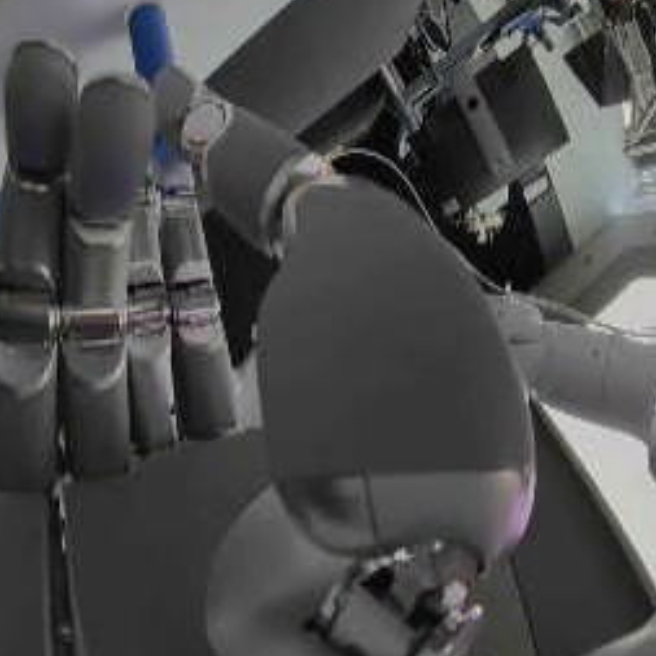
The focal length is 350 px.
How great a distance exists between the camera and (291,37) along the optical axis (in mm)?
234

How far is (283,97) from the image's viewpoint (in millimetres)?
356

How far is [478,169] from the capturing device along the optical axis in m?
1.132

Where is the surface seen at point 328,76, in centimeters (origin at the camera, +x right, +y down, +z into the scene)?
(1.0, -25.8, 40.5)

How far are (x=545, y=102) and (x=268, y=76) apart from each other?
111.4cm

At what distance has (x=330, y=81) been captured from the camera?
43.6cm

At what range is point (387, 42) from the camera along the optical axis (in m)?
0.448

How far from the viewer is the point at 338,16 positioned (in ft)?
0.842

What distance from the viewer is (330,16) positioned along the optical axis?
248mm

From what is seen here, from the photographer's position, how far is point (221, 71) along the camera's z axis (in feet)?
0.674

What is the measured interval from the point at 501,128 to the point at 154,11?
1.239 metres

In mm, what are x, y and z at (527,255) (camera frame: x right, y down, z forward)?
(2098, -496, 3392)

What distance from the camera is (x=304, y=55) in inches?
11.37

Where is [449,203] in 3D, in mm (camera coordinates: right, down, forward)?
(470, -351, 1262)
